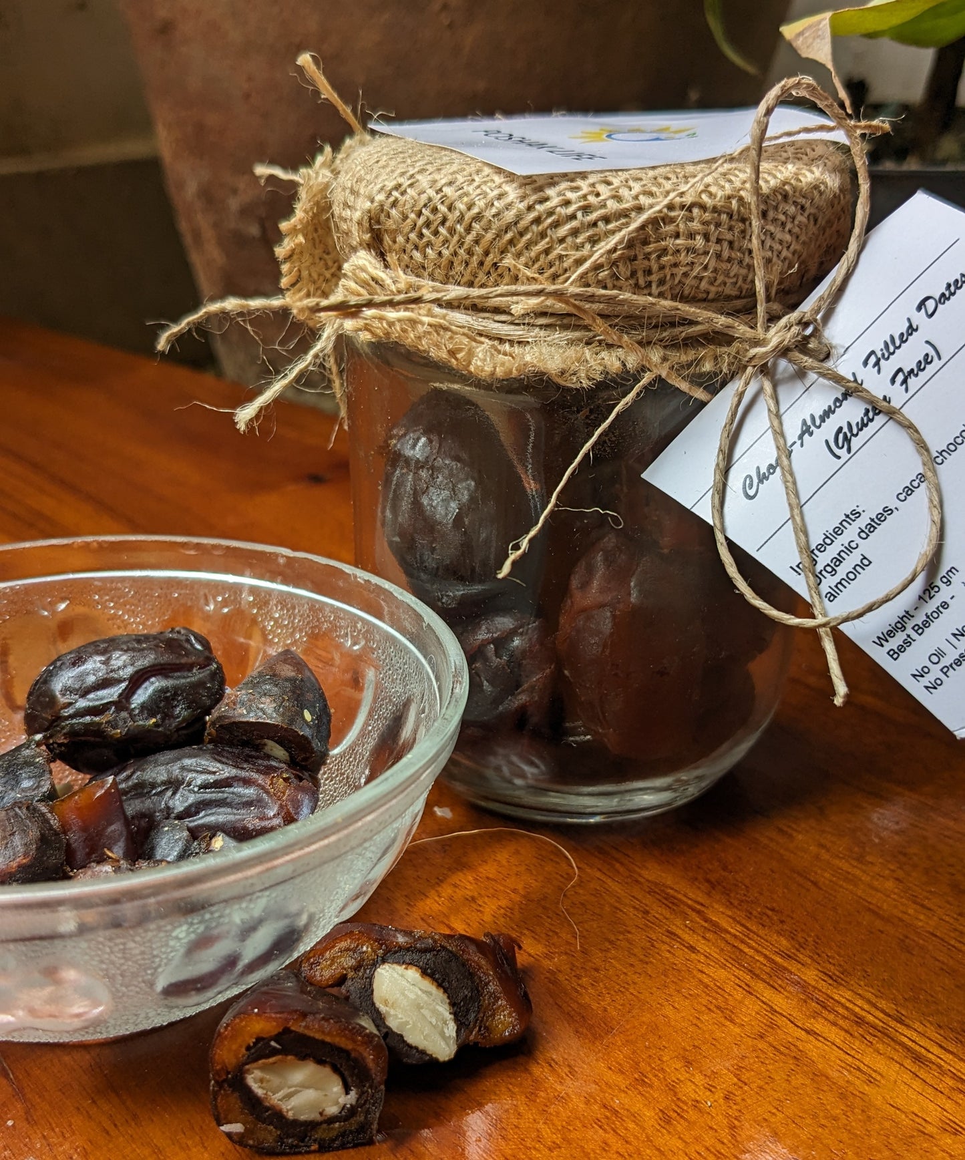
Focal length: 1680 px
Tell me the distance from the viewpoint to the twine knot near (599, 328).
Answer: 25.6 centimeters.
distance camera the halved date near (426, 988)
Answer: 24.5 centimeters.
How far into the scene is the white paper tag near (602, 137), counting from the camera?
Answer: 28.7 centimeters.
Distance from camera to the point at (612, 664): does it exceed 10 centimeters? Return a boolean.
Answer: True
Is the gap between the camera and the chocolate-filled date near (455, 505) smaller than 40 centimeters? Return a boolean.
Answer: True
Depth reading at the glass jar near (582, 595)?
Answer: 27.4 centimeters.
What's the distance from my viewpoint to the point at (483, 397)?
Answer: 27.6 centimeters.
